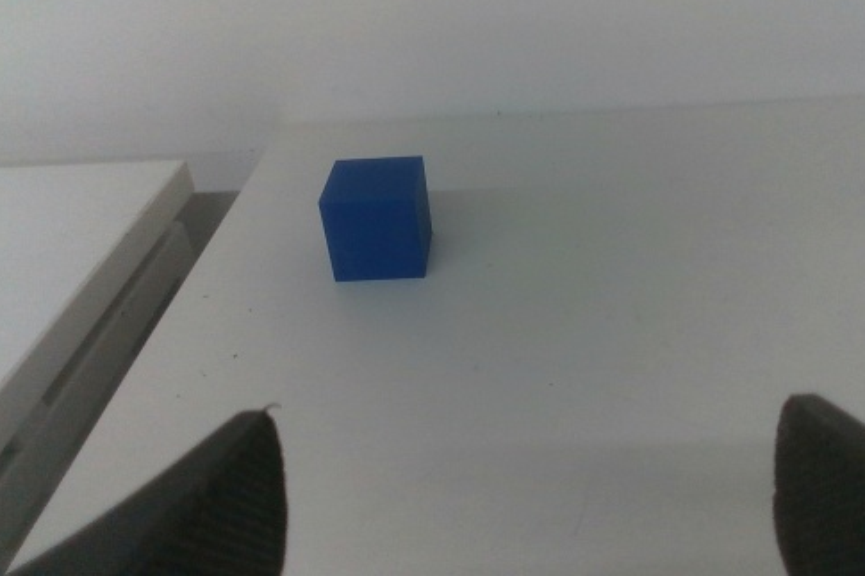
the blue cube near (373, 198) side relative to gripper (left/right) = Left.
depth to the blue cube near (373, 198) = 41 centimetres.
